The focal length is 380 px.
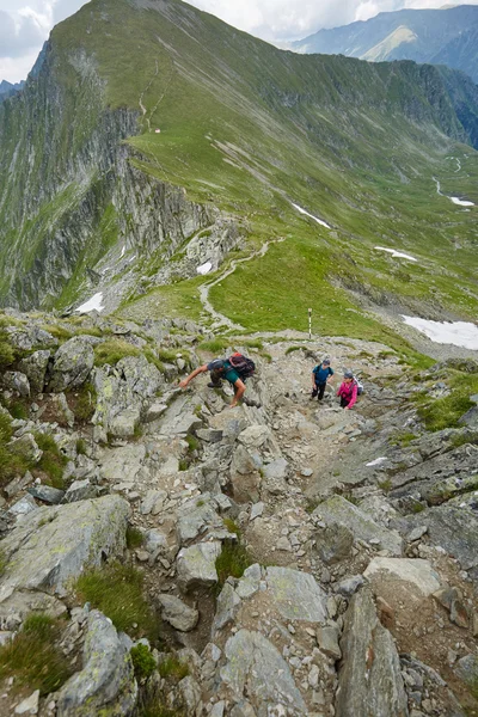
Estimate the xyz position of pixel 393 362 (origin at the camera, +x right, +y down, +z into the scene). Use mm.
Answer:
(11863, 321, 29016)

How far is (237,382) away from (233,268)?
46681 millimetres

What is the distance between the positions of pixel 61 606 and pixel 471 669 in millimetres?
6243

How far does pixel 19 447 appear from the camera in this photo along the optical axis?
923 cm

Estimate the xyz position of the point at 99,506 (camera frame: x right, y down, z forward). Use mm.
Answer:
(-2960, 3138, 8047)

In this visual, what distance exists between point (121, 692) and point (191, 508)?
4.38 meters

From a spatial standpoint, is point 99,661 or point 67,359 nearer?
point 99,661

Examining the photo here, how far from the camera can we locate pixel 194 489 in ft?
33.3

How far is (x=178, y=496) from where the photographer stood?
9844 mm

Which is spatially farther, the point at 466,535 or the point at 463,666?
the point at 466,535

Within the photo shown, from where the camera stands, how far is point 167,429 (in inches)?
500

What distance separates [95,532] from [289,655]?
158 inches

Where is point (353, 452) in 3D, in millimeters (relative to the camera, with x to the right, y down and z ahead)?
(3943, 3241, 13078)

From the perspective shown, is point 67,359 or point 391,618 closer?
point 391,618

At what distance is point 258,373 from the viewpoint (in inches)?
763

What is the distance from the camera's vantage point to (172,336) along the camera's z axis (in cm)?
2386

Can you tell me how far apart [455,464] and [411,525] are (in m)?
2.33

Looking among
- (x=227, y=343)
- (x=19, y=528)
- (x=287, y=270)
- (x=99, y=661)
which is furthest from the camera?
(x=287, y=270)

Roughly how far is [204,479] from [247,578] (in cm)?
380

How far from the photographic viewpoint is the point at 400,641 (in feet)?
20.0

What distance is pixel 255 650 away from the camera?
233 inches

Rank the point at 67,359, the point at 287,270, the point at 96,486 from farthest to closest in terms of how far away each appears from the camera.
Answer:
the point at 287,270
the point at 67,359
the point at 96,486

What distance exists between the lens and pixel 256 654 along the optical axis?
588 cm
